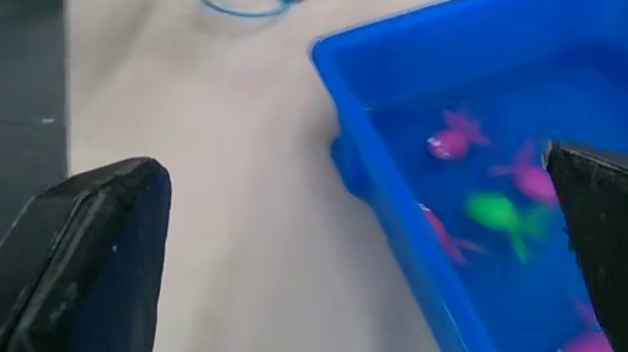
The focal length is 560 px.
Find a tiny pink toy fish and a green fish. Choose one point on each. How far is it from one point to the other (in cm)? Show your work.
Tiny pink toy fish: pixel (451, 141), depth ≈ 30.0 cm
Green fish: pixel (493, 211), depth ≈ 26.6 cm
Gap across the image ≈ 3.4 cm
Depth gap = 30.0 - 26.6 = 3.4 cm
Total distance = √(gap across the image² + depth gap²) = √(3.4² + 3.4²) = 4.8 cm
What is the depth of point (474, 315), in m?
0.191
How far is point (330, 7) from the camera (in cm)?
44.4
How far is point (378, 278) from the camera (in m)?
0.277
